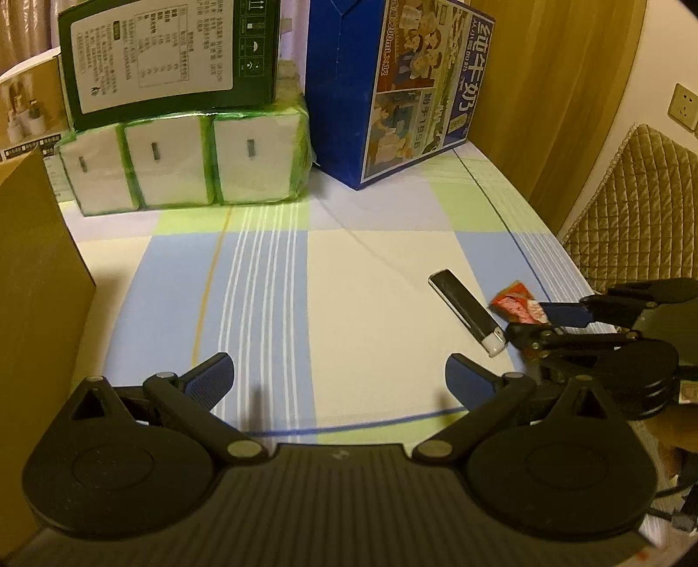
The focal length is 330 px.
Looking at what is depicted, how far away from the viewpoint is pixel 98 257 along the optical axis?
9.38 inches

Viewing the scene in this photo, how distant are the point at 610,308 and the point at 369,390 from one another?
177 mm

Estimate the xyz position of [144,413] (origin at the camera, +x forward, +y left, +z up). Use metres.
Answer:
(0.080, 0.060, -0.042)

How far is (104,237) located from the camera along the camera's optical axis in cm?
25.6

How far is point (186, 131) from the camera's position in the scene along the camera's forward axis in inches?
9.39

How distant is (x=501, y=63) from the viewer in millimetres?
425

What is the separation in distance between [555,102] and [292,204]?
0.595 m

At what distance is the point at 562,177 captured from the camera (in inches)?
25.61

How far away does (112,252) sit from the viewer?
0.245 meters

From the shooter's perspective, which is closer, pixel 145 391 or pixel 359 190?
pixel 145 391

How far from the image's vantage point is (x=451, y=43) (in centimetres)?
29.6

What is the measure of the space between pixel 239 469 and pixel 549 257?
0.360 m

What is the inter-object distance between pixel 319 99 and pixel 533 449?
341 millimetres

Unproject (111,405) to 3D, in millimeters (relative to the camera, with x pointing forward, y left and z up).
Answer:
(65, 60, -34)

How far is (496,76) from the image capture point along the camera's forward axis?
1.460ft

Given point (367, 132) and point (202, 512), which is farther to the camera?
point (367, 132)

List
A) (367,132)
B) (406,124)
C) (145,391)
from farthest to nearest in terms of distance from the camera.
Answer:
(406,124) > (367,132) > (145,391)
